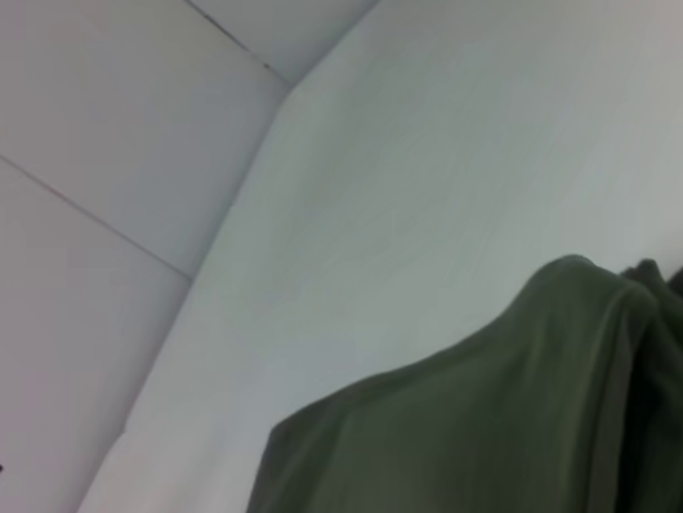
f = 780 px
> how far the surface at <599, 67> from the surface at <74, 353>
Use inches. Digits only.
26.1
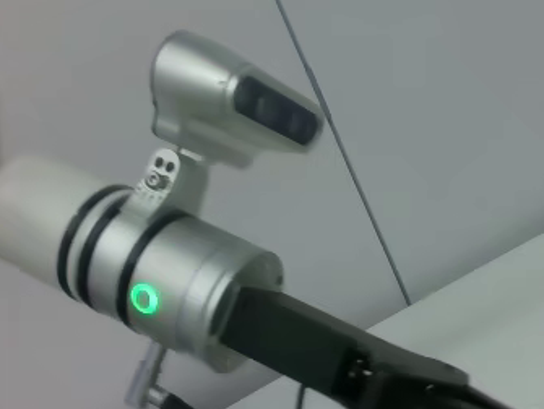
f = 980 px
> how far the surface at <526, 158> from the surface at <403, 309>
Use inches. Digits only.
7.1
